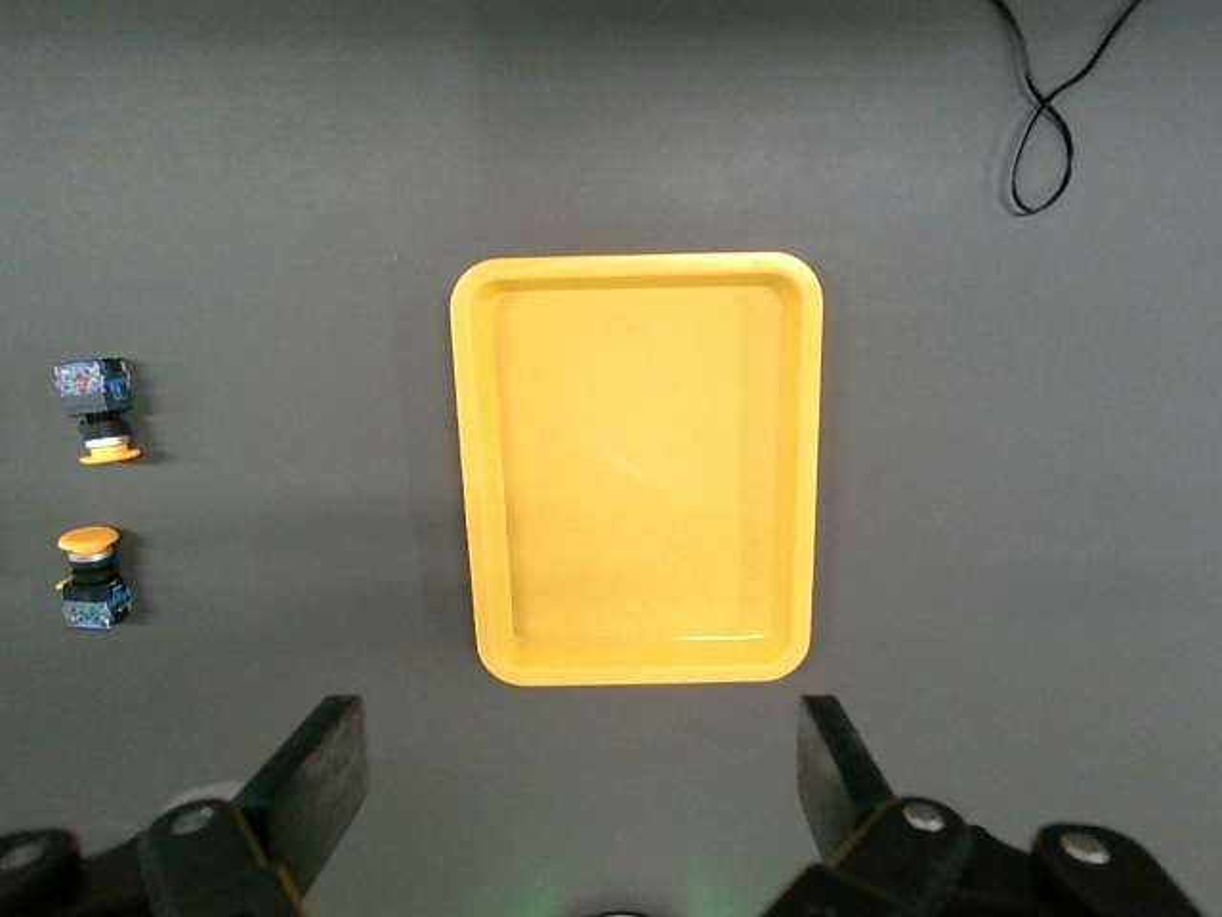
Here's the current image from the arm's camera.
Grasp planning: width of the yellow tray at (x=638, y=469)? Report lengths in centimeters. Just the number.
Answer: 26.6
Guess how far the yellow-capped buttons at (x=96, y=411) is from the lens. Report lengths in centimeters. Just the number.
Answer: 55.5
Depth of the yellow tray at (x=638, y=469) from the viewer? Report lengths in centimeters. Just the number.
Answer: 58.2
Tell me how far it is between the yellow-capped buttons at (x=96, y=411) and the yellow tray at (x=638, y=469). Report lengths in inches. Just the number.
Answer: 16.3
